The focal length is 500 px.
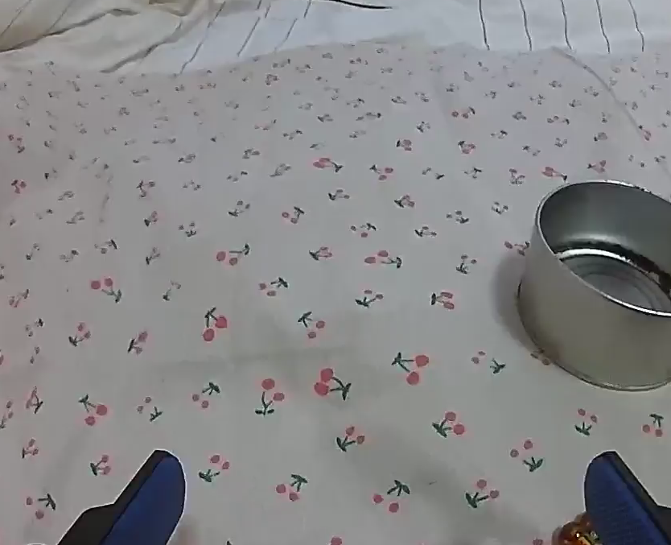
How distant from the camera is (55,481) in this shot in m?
0.181

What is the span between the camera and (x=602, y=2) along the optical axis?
526mm

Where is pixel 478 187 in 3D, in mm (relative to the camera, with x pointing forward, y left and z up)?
(305, -90, 55)

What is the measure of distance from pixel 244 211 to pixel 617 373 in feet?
0.711

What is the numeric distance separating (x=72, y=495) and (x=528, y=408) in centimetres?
19.8

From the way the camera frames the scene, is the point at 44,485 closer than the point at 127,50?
Yes

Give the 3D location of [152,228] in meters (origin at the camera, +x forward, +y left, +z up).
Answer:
(0.287, 0.111, 0.028)

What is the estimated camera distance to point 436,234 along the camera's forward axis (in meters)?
0.271

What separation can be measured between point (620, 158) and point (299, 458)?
303mm

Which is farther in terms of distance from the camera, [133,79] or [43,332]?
[133,79]

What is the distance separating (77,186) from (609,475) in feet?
1.277

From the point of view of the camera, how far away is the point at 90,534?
0.242 ft

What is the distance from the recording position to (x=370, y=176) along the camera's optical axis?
31.2 centimetres

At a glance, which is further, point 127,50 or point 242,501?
point 127,50

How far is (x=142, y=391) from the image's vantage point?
214mm

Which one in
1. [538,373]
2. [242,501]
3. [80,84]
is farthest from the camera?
[80,84]

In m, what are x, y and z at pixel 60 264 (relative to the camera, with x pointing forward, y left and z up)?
(0.278, 0.173, 0.008)

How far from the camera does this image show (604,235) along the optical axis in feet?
0.801

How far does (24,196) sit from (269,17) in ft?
1.368

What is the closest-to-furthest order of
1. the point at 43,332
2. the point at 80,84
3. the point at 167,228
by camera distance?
the point at 43,332 → the point at 167,228 → the point at 80,84

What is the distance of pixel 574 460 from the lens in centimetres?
16.9

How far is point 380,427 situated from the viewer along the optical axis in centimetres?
19.1

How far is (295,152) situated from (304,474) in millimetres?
222
